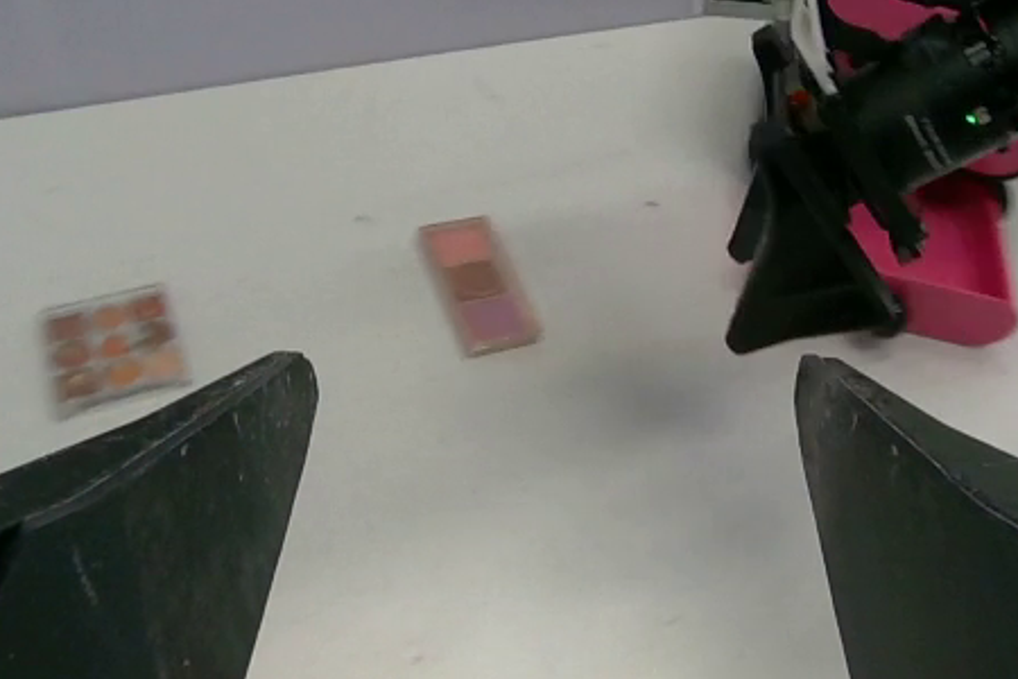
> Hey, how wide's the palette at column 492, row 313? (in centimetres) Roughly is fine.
5 cm
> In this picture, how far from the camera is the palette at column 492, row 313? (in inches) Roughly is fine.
22 in
